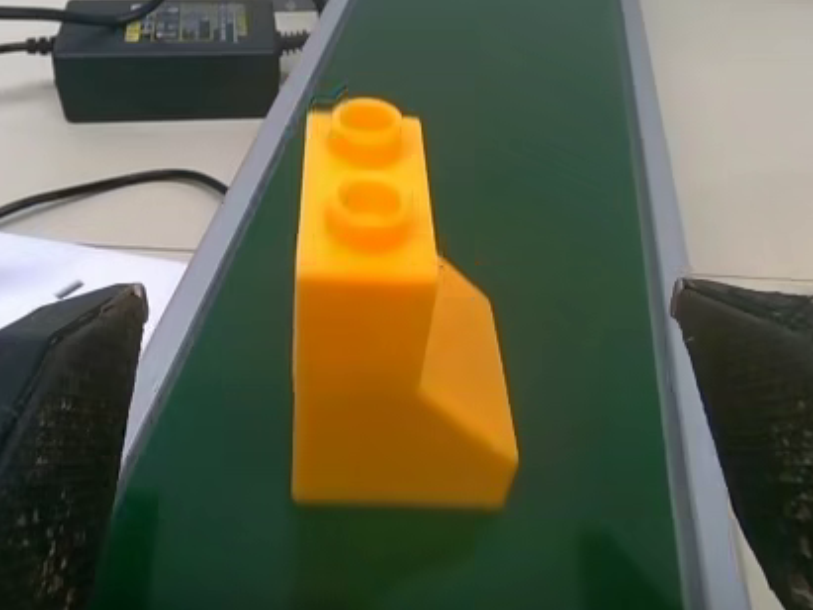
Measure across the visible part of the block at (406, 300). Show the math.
Real span: about 5.6 cm
Opposite edges: (404, 506), (409, 118)
Span in the image = sqrt((409 - 404)^2 + (506 - 118)^2) = 388 px
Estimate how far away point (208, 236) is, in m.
0.16
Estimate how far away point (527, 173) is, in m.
0.18
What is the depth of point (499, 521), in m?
0.11
